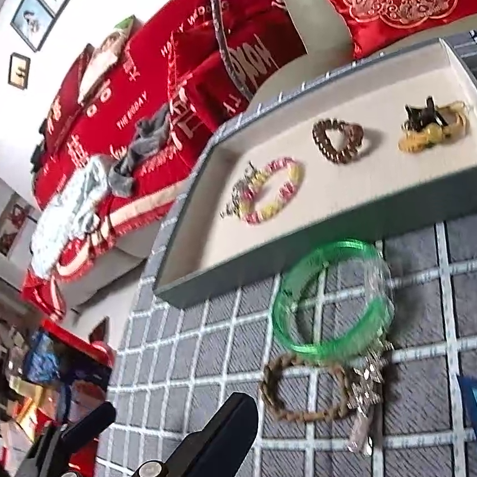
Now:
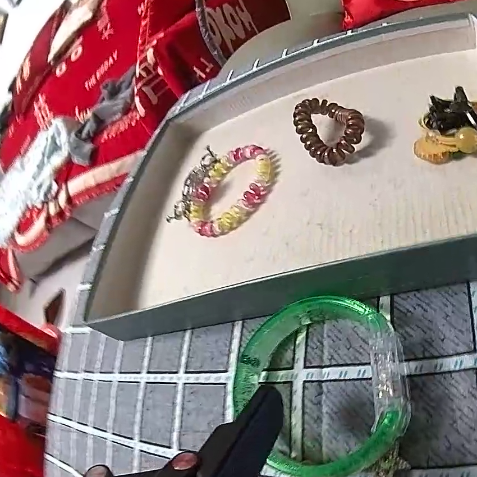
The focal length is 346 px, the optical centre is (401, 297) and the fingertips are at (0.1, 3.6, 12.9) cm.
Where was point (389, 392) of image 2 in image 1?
[374, 289]
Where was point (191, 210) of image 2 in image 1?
[239, 207]
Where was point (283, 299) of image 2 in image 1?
[308, 247]
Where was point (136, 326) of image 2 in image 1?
[198, 290]
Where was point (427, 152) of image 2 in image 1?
[407, 146]
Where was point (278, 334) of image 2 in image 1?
[306, 273]
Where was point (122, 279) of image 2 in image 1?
[186, 257]
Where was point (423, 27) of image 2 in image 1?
[405, 55]
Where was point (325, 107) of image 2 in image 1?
[336, 125]
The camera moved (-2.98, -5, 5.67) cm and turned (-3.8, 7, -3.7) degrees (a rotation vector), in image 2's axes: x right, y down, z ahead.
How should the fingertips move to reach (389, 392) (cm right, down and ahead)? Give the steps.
Match in image 1: (374, 289)
Lens distortion: small
Without the rotation = (374, 289) rotated by (3.8, -7, 3.7) degrees = (332, 262)
Parallax in y = 262 - 392 = -130 px
Pixels from centre = 262 - 297 = -35 px
Depth = (focal length * move down - pixels from centre * move ahead) / parallax = (346 * (-5) - (-35) * 5.67) / (-130) = (-1730 - (-198.45)) / (-130) = -1531.55 / (-130) = 11.8 cm
Right of the camera = (x - centre x) * depth / focal length = (389 - 401) * 11.8 / 346 = -0.4 cm
Down from the camera = (y - centre y) * depth / focal length = (392 - 297) * 11.8 / 346 = 3.2 cm
From the fingertips = (right, down, depth) - fingertips = (-0.4, 3.2, 11.8) - (0.1, 3.6, 12.9) = (-0.5, -0.4, -1.1) cm
Between the fingers? yes
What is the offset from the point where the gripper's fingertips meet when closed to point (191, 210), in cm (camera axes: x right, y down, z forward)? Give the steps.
Match in image 1: (239, 207)
Lens distortion: noticeable, but triangulation still works here
Without the rotation = (239, 207) rotated by (3.8, -7, 3.7) degrees = (187, 162)
Parallax in y = 162 - 210 = -48 px
Pixels from centre = 162 - 297 = -135 px
Depth = (focal length * move down - pixels from centre * move ahead) / parallax = (346 * (-5) - (-135) * 5.67) / (-48) = (-1730 - (-765.45)) / (-48) = -964.55 / (-48) = 20.1 cm
Right of the camera: about -14.5 cm
Down from the camera: about -6.1 cm
From the fingertips = (right, down, depth) - fingertips = (-14.5, -6.1, 20.1) - (0.1, 3.6, 12.9) = (-14.6, -9.7, 7.2) cm
Between the fingers? no
